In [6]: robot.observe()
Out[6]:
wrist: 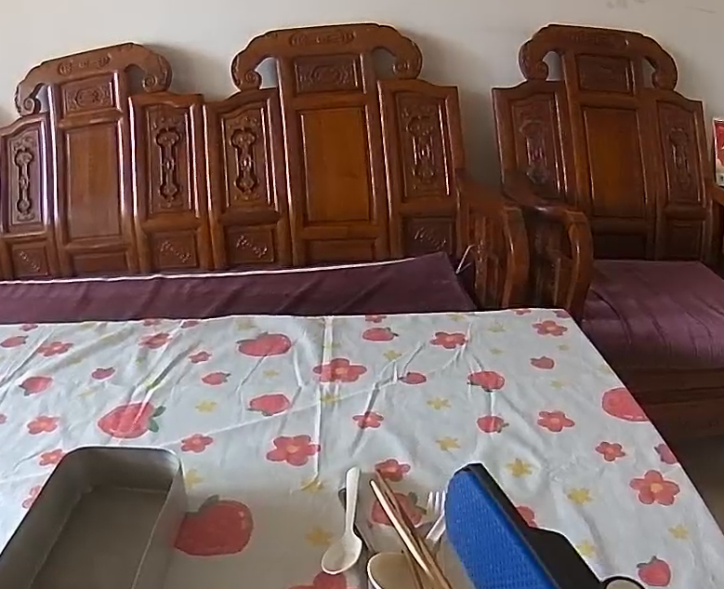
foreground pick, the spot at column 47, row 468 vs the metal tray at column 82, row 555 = metal tray at column 82, row 555
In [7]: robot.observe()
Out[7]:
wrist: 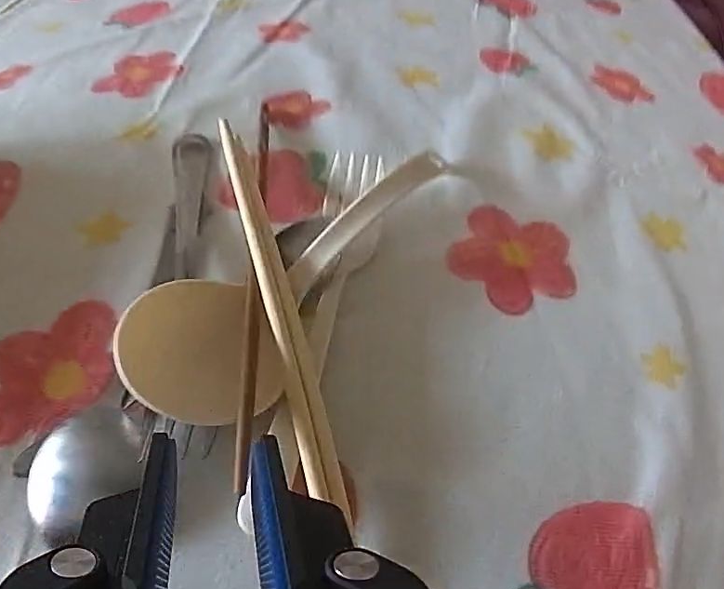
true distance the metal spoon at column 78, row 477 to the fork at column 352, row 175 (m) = 0.17
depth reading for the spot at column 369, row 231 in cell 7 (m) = 0.23
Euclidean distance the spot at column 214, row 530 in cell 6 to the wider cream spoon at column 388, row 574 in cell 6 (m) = 0.17
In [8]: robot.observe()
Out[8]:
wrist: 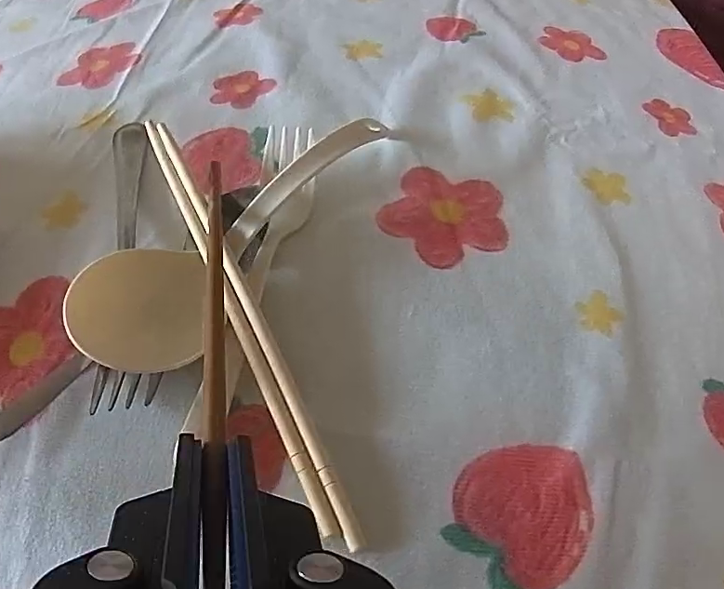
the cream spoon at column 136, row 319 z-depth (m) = 0.18
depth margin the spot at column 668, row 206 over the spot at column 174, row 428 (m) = 0.06
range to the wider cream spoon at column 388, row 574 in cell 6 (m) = 0.40
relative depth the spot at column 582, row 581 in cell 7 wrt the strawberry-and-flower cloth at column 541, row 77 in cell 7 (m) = -0.17
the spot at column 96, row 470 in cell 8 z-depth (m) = 0.17
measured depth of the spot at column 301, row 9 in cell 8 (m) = 0.35
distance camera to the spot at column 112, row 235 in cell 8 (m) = 0.23
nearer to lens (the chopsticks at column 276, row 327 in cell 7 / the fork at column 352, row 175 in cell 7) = chopsticks
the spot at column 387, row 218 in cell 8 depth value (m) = 0.24
